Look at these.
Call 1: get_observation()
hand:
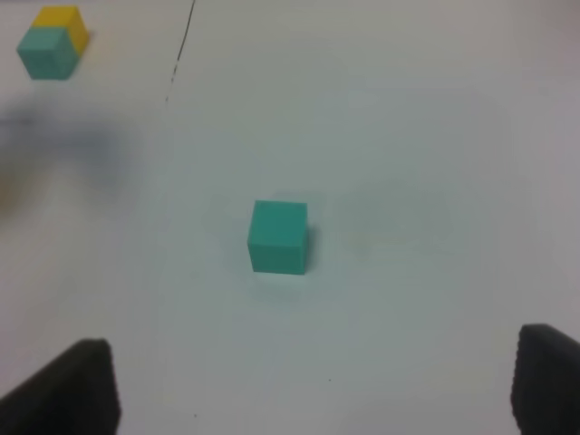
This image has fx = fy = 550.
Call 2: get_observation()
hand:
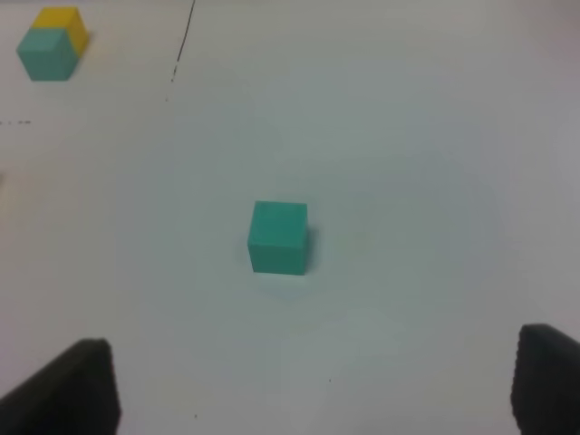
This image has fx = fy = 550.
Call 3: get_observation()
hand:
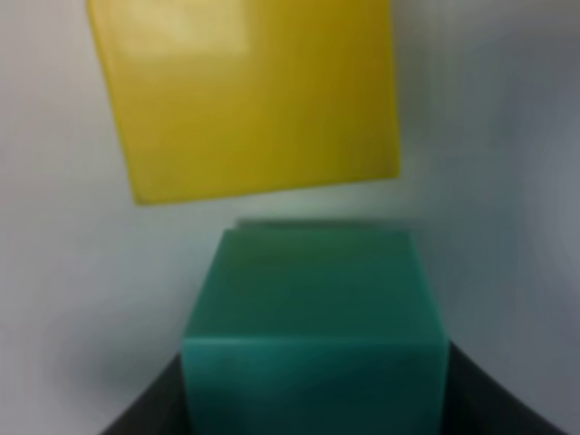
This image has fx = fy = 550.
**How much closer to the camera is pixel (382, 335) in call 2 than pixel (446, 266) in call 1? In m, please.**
0.071

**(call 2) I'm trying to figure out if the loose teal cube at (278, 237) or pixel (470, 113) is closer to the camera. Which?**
loose teal cube at (278, 237)

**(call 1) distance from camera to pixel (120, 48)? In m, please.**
0.594

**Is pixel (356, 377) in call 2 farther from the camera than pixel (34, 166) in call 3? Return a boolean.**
true

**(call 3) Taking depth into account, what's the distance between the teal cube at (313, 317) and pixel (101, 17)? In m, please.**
0.055

